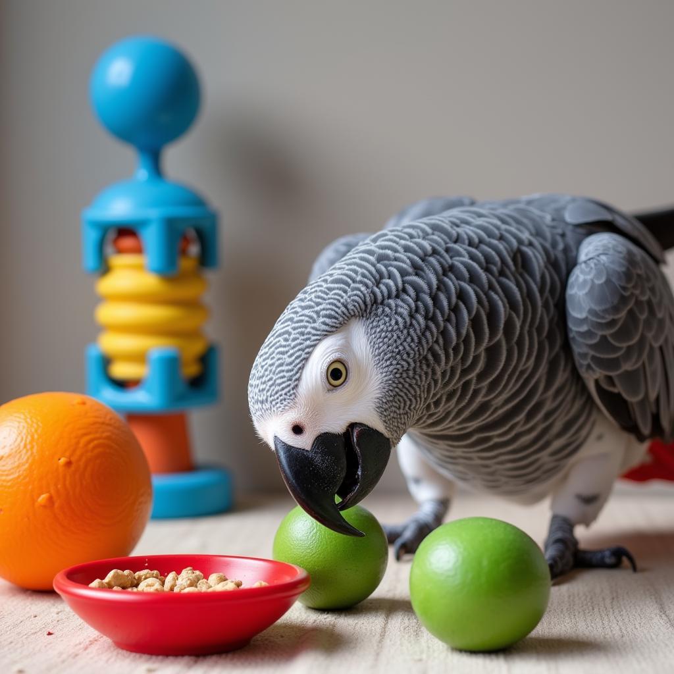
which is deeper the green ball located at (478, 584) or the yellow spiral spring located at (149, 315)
The yellow spiral spring sits farther back.
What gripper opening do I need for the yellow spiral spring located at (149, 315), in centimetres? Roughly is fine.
About 6 cm, judging by the image.
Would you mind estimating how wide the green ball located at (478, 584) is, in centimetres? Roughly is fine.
Just about 5 cm.
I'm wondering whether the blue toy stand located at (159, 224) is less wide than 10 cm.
yes
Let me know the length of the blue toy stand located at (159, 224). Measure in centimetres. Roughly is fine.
I'd say 24 cm.
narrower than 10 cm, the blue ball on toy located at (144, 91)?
yes
